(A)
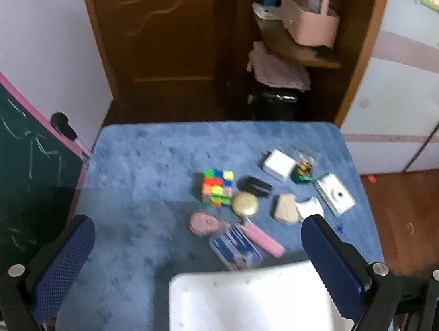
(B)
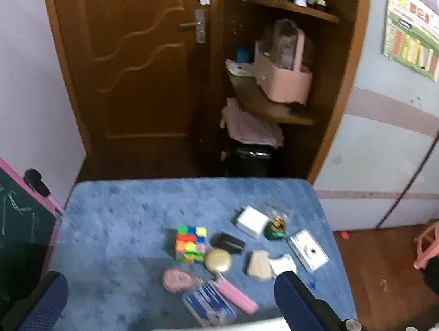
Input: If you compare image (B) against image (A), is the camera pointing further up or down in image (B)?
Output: up
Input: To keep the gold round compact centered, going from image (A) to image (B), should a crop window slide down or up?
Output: down
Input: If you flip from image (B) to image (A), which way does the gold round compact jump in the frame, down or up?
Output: up
